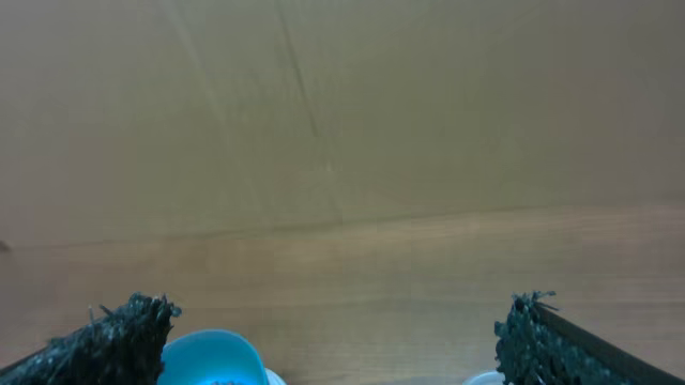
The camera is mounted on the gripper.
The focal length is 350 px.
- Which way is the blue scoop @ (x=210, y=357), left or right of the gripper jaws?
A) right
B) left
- B
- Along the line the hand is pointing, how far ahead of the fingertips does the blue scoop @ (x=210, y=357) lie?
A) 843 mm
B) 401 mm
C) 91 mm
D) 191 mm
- D
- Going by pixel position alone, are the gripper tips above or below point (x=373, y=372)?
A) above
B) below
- A
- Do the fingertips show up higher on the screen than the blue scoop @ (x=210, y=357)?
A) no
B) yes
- B
